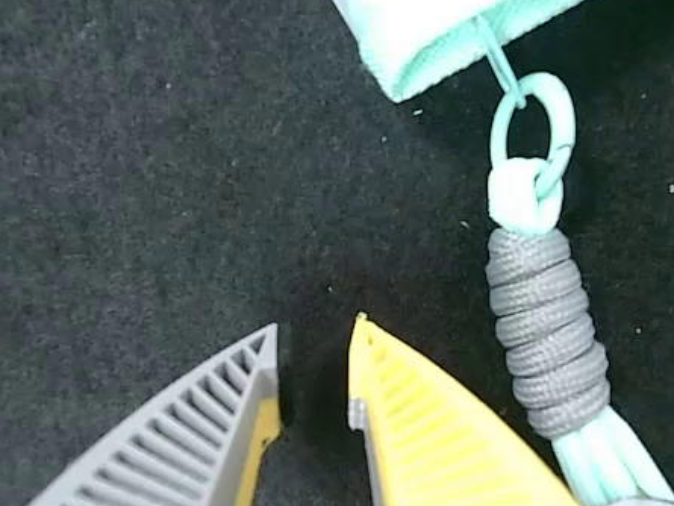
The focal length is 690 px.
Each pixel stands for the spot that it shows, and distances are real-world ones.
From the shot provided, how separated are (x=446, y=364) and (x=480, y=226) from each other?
28 mm

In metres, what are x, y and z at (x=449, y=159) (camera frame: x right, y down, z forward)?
(0.022, -0.019, 0.138)

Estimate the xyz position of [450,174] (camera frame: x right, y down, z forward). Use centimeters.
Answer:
(2.3, -1.6, 13.7)

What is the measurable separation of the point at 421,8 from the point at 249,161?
1.91 inches

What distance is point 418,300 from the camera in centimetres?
13.6

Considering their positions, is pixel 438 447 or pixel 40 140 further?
pixel 40 140

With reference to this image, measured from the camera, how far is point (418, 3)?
4.13 inches

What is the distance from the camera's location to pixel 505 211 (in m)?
0.123

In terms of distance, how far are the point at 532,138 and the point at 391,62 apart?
0.042 m

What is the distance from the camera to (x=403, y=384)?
11.0cm

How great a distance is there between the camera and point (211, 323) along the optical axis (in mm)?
135

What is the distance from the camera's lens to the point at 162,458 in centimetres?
9.1

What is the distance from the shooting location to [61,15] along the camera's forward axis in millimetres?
139

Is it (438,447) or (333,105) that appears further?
(333,105)

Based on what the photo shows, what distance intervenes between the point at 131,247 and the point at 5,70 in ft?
0.147

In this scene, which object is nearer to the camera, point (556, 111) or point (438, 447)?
point (438, 447)

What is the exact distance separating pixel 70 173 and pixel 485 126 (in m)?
0.084

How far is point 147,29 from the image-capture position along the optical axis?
0.139 m

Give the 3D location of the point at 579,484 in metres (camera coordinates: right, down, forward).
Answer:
(0.041, 0.039, 0.120)

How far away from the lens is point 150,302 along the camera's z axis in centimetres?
13.6
